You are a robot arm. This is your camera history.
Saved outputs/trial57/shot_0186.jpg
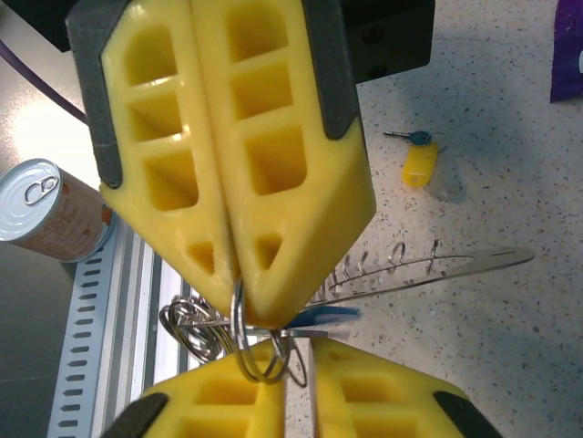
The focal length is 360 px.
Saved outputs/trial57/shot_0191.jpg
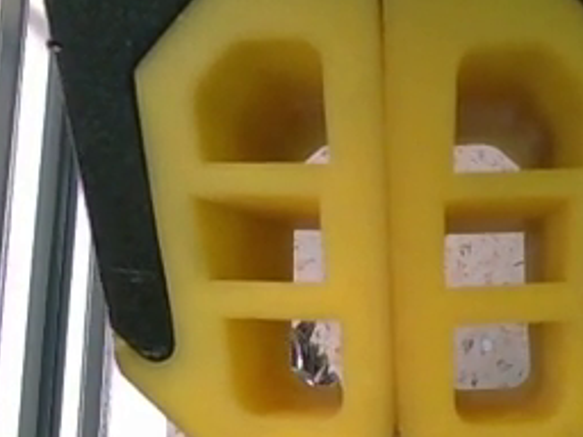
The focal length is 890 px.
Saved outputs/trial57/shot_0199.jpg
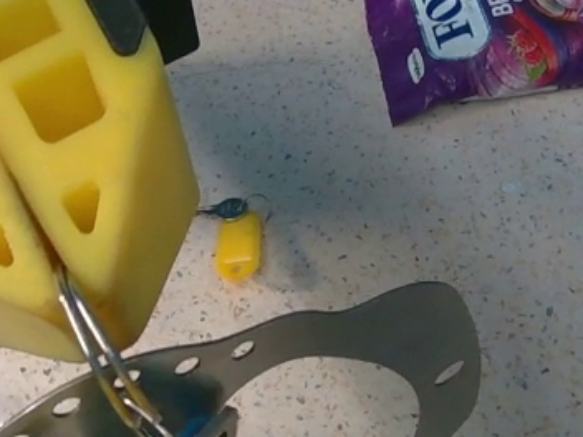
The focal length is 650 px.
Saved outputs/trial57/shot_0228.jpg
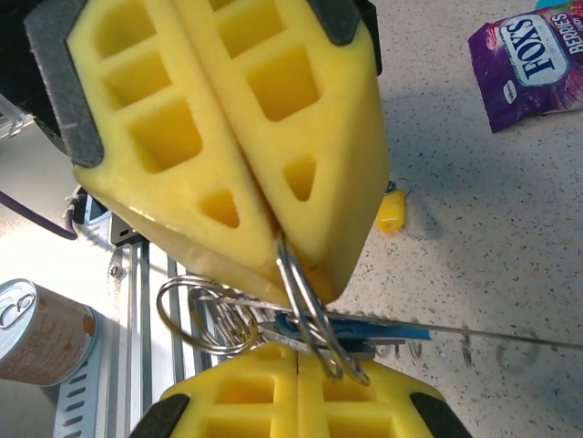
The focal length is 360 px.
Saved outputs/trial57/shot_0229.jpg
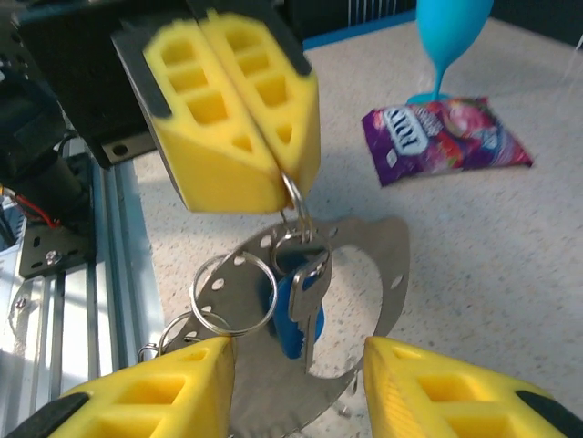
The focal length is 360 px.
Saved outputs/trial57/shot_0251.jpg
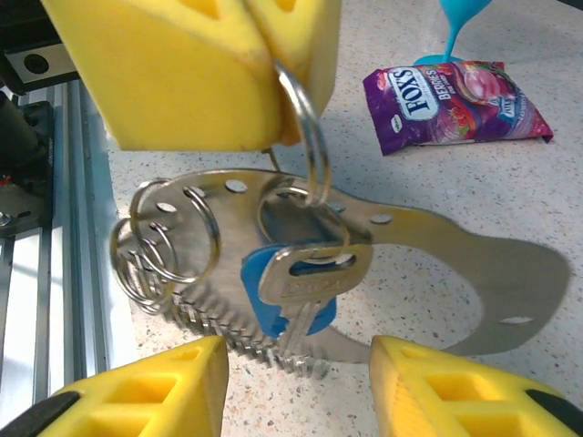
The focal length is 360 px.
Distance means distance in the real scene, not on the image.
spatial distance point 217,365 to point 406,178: 285 mm.
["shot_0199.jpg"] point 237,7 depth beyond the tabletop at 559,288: 143 mm.
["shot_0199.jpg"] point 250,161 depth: 369 mm.
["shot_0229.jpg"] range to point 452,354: 264 mm.
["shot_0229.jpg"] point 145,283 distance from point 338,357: 195 mm.
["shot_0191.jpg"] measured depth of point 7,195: 301 mm.
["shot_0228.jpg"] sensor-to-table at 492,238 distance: 258 mm.
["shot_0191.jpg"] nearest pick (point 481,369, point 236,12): Point 236,12.
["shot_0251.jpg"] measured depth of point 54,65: 106 mm.
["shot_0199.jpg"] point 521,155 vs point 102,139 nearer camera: Point 102,139.
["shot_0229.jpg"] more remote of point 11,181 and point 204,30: Point 11,181.
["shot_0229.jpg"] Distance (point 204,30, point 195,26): 3 mm.
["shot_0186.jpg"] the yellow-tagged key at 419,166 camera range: 278 mm.
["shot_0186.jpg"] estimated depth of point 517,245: 248 mm.
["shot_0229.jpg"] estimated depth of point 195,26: 109 mm.
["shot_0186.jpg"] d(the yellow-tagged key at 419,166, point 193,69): 244 mm.
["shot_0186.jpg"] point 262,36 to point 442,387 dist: 73 mm.
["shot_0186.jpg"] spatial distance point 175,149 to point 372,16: 69 mm.
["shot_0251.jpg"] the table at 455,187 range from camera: 321 mm.
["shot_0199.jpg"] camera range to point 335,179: 356 mm.
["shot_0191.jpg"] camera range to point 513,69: 75 mm.
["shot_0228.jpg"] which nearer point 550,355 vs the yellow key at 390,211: Point 550,355.
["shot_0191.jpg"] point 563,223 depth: 74 mm.
